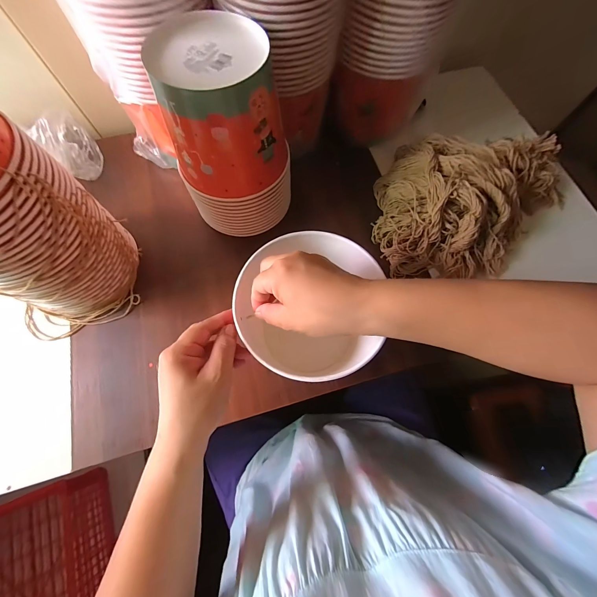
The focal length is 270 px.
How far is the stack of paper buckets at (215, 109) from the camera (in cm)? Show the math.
Opposite edges: (192, 11), (266, 231)
Real size ≈ 32.7 cm
Size in the image = √((266 - 192)² + (231 - 11)²) = 232 px
Depth = focal length · real size / size in the image = 270 · 32.7 / 232 = 38.1 cm
